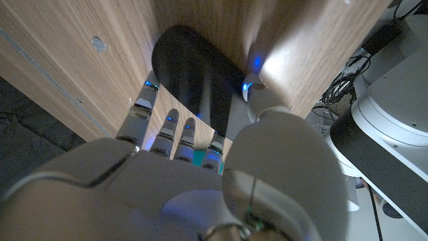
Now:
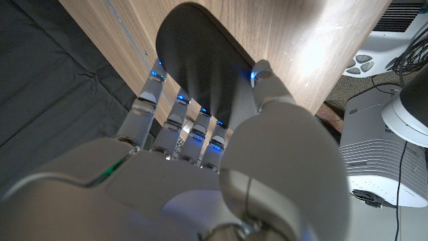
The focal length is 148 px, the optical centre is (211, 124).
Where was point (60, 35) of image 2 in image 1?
out of view
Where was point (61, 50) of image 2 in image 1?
out of view
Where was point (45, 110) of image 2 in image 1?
out of view
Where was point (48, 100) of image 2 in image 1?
out of view
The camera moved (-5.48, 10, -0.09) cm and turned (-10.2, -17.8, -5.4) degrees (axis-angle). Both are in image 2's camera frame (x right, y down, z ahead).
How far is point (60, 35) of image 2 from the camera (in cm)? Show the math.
Same point in image 1: out of view, so can't triangulate
Estimated depth ≈ 51.8 cm
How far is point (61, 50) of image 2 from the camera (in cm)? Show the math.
Same point in image 1: out of view, so can't triangulate
Estimated depth ≈ 53.8 cm
